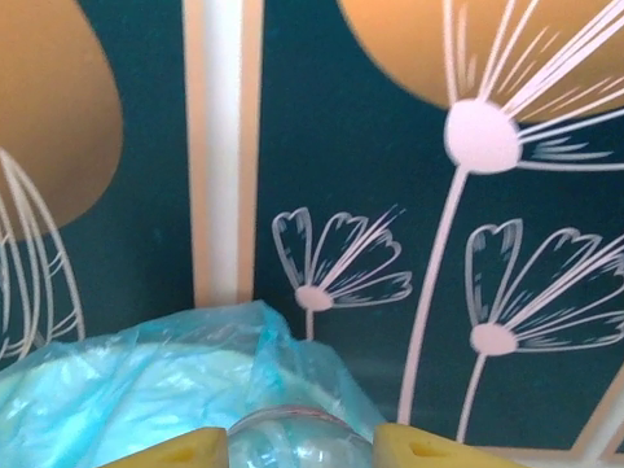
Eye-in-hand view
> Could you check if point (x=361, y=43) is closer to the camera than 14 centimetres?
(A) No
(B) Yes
(A)
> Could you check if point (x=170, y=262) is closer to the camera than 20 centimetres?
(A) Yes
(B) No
(B)
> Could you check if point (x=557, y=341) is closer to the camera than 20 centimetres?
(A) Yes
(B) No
(B)
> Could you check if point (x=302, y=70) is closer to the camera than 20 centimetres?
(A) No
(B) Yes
(A)
